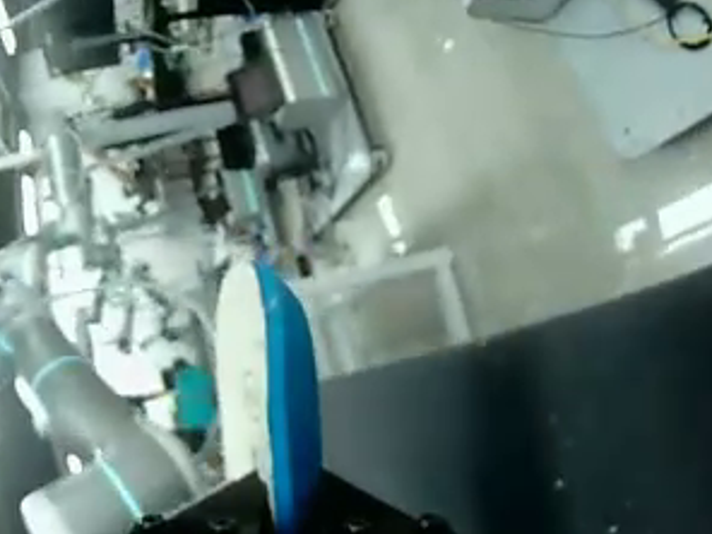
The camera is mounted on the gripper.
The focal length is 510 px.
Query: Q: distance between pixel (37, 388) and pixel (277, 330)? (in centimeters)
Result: 51.6 cm
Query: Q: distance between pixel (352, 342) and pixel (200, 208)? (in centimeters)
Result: 183.5 cm
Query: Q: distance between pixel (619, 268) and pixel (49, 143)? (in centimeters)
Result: 178.0 cm
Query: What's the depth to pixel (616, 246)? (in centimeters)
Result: It's 96.8 cm away.
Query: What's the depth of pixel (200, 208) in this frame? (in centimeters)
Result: Its depth is about 350.4 cm.
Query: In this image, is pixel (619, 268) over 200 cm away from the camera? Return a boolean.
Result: false
